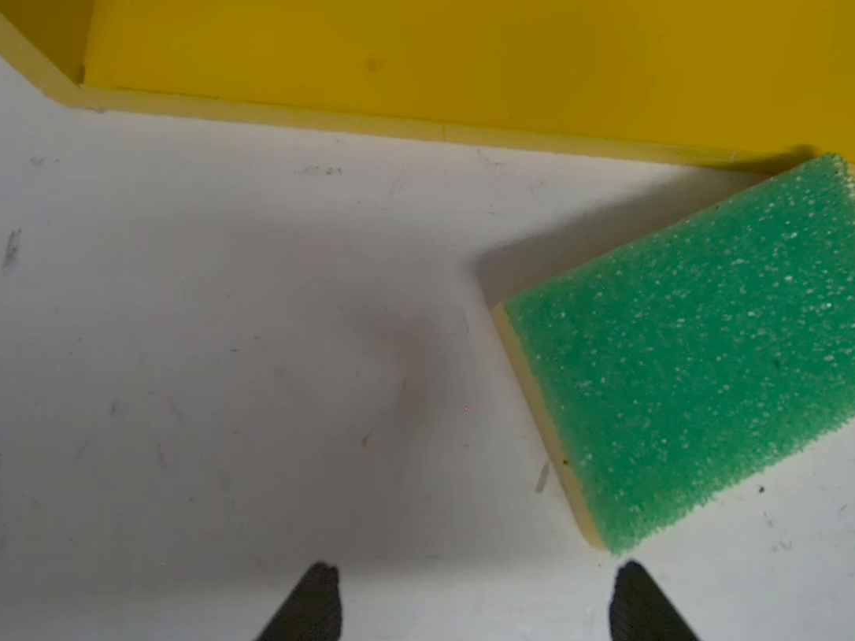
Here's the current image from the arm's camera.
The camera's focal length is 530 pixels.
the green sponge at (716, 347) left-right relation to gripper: right
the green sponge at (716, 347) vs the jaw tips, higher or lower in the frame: higher
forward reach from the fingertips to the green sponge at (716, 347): 6 centimetres
